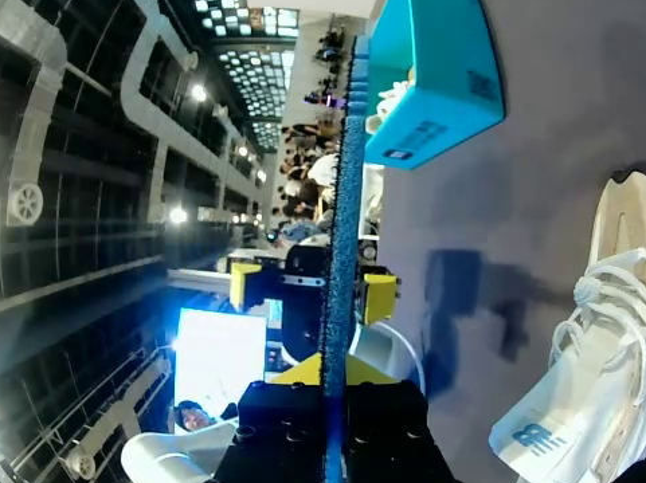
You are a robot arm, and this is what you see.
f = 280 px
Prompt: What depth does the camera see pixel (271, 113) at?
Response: 7.522 metres

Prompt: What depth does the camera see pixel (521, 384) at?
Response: 0.235 metres

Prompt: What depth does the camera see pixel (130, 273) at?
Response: 4.876 metres

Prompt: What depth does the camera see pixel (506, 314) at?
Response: 0.290 metres

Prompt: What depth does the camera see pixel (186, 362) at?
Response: 1.682 metres

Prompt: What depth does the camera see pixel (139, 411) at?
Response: 4.619 metres

